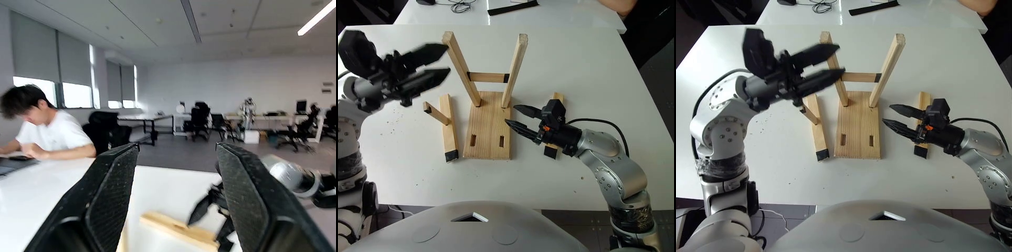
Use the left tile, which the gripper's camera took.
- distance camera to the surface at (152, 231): 15.9 inches
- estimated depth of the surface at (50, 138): 38.7 inches
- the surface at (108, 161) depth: 2.7 inches
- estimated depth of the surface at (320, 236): 1.7 inches
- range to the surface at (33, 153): 33.3 inches
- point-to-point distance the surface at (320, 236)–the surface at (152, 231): 16.9 inches
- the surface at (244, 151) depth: 3.0 inches
